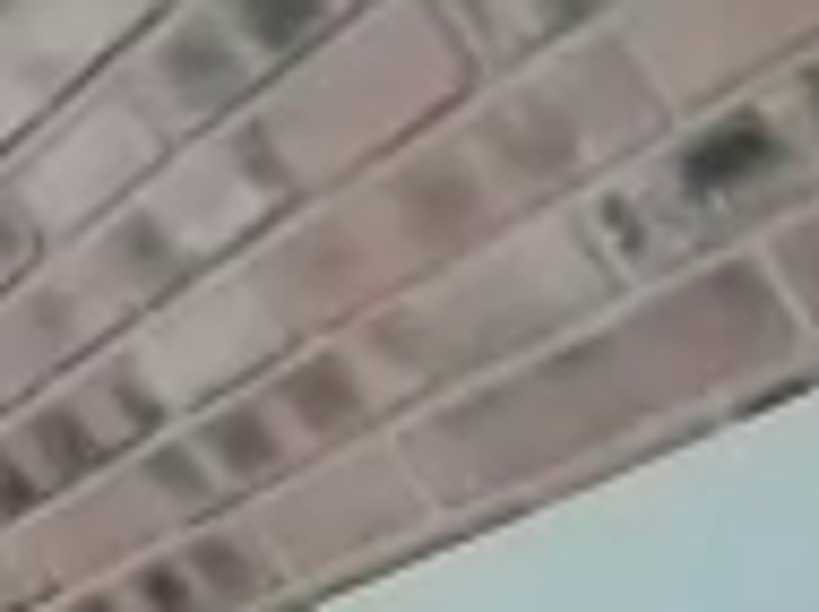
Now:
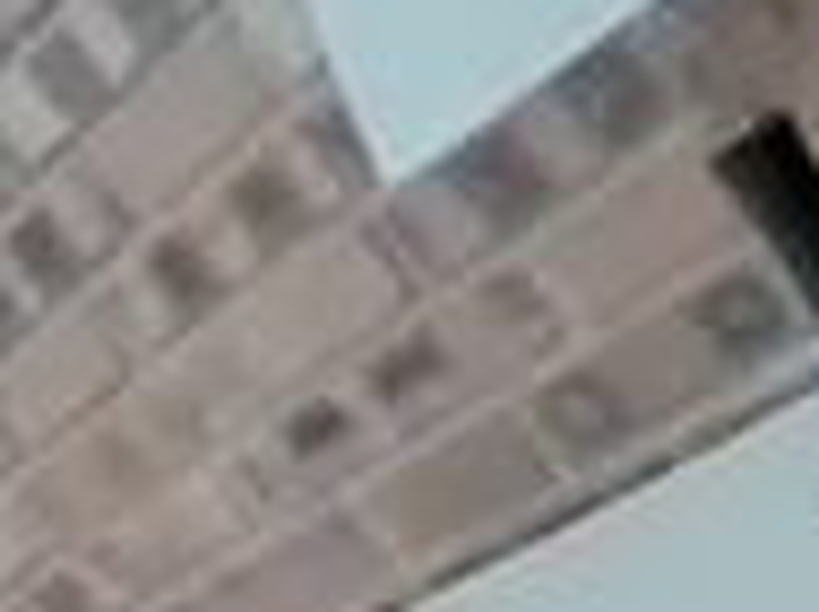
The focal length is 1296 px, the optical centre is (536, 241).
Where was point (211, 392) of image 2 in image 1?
[586, 108]
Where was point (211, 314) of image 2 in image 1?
[606, 4]
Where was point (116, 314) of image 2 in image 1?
[467, 8]
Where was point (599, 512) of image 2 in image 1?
out of view
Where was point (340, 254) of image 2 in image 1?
out of view
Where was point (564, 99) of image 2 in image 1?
out of view
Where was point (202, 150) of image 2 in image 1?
out of view
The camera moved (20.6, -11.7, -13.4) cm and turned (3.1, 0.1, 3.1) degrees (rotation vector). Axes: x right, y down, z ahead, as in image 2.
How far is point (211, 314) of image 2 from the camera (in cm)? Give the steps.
Match in image 1: (606, 4)
Lens distortion: small
Without the rotation = (606, 4) rotated by (-3.1, -0.1, -3.1) degrees = (592, 72)
Parallax in x = 592 − 211 = 381 px
Pixels from centre = 592 − 536 = 56 px
Depth = (focal length × move right − pixels from centre × move ahead) / parallax = (1296 × 20.6 − 56 × (-13.4)) / 381 = (26697.6 − (-750.4)) / 381 = 27448 / 381 = 72.0 cm
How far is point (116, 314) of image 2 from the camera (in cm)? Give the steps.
Match in image 1: (467, 8)
Lens distortion: too large to triangulate
Estimated depth ≈ 73.2 cm
